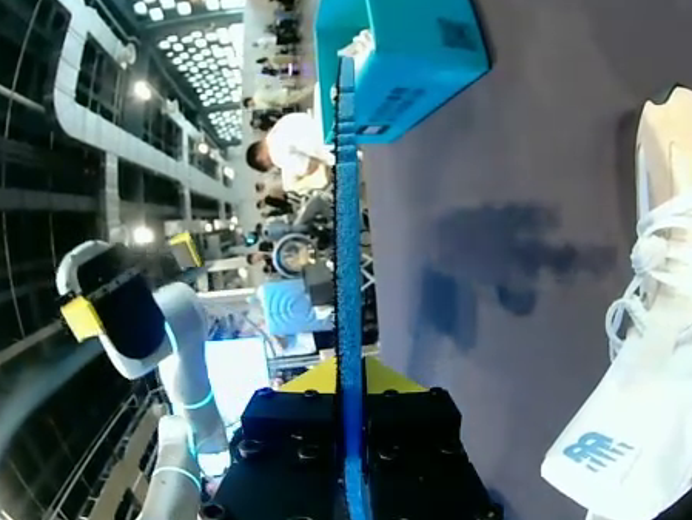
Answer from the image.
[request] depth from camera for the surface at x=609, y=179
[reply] Estimated at 186 mm.
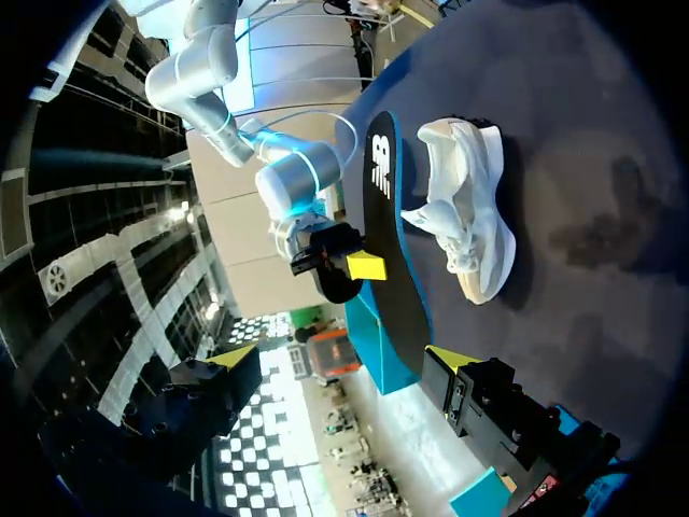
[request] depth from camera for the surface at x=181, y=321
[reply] Estimated at 5884 mm.
